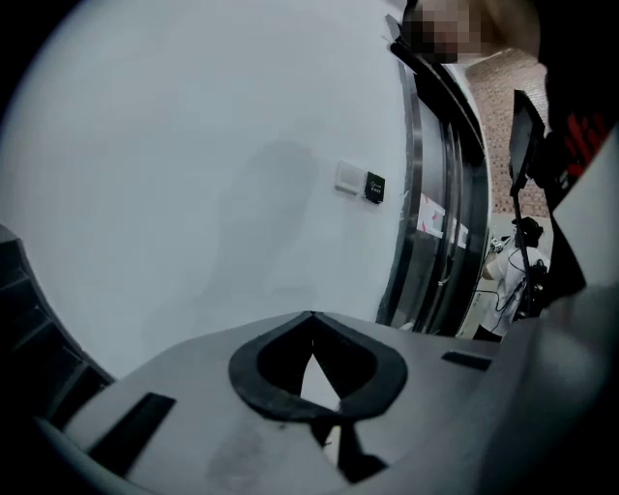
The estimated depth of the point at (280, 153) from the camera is 33.4cm.
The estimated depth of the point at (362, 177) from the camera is 43.4cm.
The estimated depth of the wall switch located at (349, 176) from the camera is 41.7cm.
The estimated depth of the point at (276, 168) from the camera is 33.7cm.
